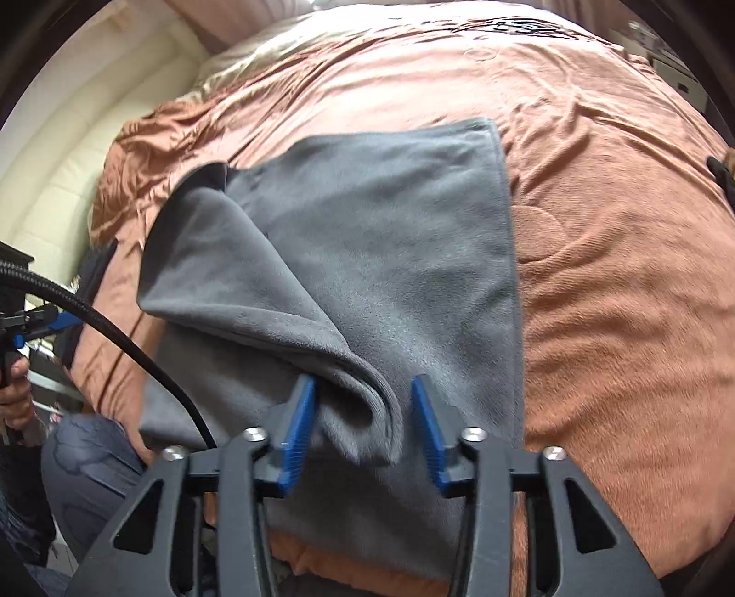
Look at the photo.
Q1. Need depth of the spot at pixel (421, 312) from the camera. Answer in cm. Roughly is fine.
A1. 18 centimetres

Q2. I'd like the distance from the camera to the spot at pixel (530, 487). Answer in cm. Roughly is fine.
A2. 6 centimetres

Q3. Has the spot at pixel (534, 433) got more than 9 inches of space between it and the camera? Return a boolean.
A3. false

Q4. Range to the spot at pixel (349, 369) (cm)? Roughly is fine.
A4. 14 centimetres

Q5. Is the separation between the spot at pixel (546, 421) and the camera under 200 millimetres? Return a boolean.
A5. true

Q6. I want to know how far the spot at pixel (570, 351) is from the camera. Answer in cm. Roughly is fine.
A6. 14 centimetres

